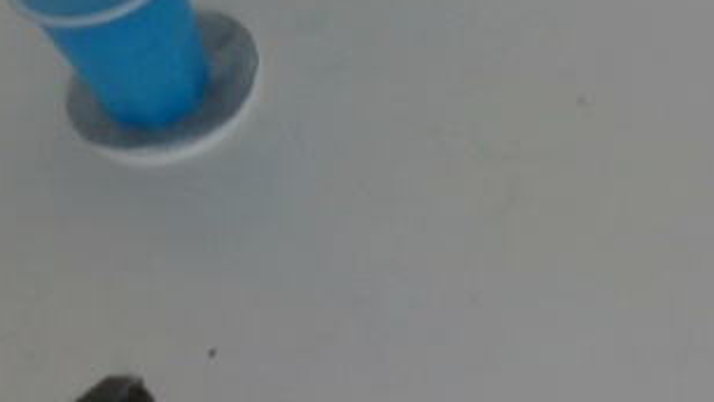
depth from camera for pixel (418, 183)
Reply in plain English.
I'd estimate 44.0 centimetres.
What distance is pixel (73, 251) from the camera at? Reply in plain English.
Around 44.4 centimetres.
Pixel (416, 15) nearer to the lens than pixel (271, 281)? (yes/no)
no
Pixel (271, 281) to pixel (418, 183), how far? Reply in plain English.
That's roughly 7.3 centimetres.
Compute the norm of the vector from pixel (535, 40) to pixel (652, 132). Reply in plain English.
The distance is about 7.3 centimetres.
